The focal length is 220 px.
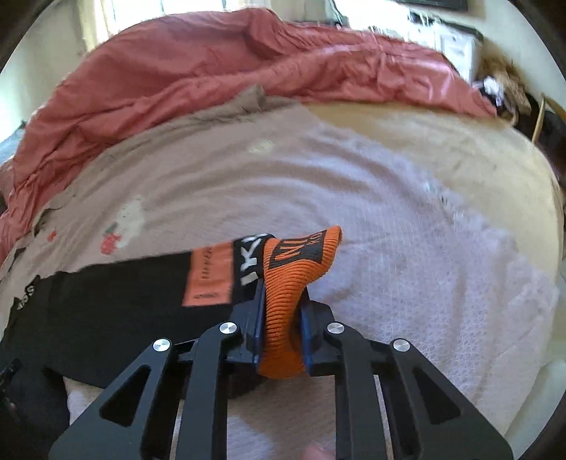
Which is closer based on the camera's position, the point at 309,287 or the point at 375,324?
the point at 375,324

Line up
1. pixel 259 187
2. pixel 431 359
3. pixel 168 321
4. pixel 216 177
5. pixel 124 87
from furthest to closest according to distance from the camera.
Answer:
pixel 124 87 > pixel 216 177 > pixel 259 187 > pixel 168 321 > pixel 431 359

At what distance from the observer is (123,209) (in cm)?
25.1

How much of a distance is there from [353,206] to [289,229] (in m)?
0.060

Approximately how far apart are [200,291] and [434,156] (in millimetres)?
314

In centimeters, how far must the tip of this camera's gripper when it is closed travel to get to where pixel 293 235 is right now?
5.8

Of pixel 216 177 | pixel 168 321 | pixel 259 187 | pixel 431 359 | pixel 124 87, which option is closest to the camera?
pixel 431 359

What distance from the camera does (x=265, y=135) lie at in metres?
0.303

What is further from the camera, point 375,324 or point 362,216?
point 362,216

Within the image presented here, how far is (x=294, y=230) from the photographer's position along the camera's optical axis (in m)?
0.177

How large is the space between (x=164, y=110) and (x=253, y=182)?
35.6 centimetres

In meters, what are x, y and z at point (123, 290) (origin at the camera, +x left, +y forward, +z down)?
(0.150, 0.162, 0.054)

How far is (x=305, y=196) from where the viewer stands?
0.659ft

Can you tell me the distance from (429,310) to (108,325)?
10.13 inches

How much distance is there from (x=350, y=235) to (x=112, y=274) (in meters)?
0.235

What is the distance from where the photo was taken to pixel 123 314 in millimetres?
145

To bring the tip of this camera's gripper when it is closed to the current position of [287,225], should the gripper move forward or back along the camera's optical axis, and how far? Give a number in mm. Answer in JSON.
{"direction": "forward", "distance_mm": 53}

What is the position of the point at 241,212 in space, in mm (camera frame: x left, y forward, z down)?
(37, 202, -20)

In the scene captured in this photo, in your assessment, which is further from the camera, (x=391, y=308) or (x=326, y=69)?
(x=326, y=69)

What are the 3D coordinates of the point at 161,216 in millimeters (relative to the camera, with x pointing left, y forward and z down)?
(137, 221, -20)

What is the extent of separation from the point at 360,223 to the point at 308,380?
0.123 meters

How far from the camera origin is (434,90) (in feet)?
1.104

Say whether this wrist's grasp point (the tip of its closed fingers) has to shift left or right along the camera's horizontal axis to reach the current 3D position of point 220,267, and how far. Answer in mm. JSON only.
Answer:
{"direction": "left", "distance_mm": 49}

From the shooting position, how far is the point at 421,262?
132 mm

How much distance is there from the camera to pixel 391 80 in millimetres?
360

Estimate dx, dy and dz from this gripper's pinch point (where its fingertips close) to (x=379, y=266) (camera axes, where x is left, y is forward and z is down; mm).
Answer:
(-69, 12, -13)

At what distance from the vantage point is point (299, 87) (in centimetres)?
40.1
